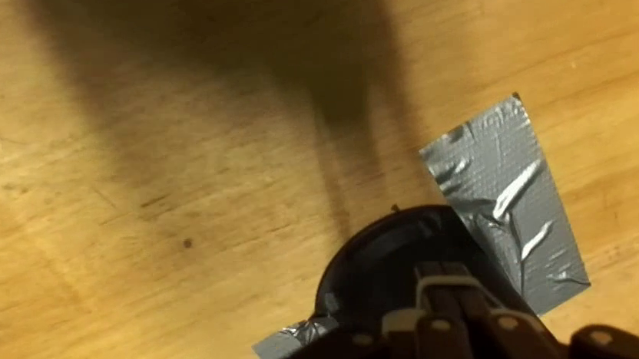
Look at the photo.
Give me the range from the camera to the pale strip at (448,279). Answer in a sentence.
It's 151 mm away.
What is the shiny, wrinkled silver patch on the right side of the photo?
It is a piece of silver duct tape.
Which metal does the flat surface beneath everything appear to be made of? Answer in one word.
Wood
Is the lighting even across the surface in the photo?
No, a dark, soft-edged shadow falls across the upper part of the surface.
